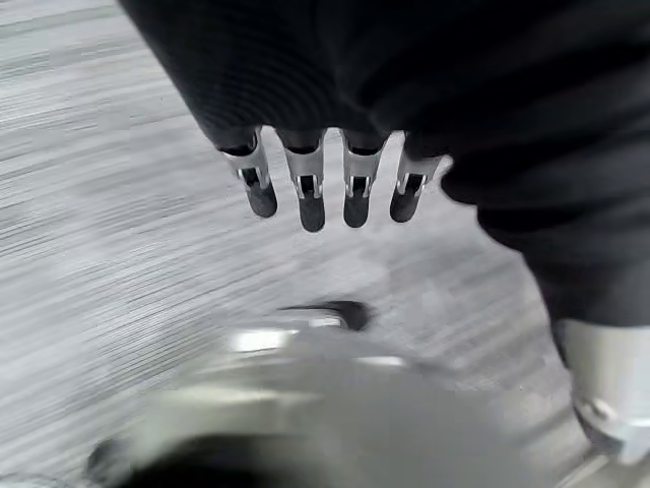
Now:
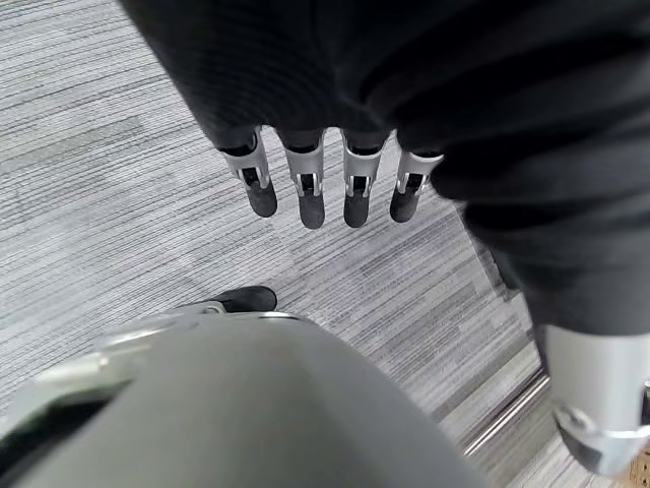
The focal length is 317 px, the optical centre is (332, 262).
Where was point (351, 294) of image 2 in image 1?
[430, 326]
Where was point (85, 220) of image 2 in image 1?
[209, 221]
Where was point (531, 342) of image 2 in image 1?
hidden
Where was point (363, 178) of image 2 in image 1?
on the gripper
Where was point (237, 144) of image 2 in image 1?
on the gripper
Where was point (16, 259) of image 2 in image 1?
[147, 247]
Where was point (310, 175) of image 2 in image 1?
on the gripper
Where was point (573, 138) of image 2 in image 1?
on the gripper
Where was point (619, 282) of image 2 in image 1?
on the gripper
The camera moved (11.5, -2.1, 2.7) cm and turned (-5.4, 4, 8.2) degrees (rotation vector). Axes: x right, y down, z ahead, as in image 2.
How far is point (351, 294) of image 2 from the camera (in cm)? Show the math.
In image 1: (430, 326)
Lens distortion: small
Corrected for the turn = (430, 326) rotated by (5.4, -4, -8.2) degrees = (411, 282)
Disparity in x = 411 - 351 = 60 px
Pixels from centre = 411 - 332 = 79 px
Depth = (focal length * move right - pixels from centre * move ahead) / disparity = (317 * 11.5 - 79 * 2.7) / 60 = (3645.5 - 213.3) / 60 = 3432.2 / 60 = 57.2 cm
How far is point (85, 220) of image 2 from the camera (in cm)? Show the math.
In image 1: (209, 221)
Lens distortion: small
Corrected for the turn = (209, 221) rotated by (5.4, -4, -8.2) degrees = (174, 209)
Disparity in x = 174 - 85 = 89 px
Pixels from centre = 174 - 332 = -158 px
Depth = (focal length * move right - pixels from centre * move ahead) / disparity = (317 * 11.5 - (-158) * 2.7) / 89 = (3645.5 - (-426.6)) / 89 = 4072.1 / 89 = 45.8 cm
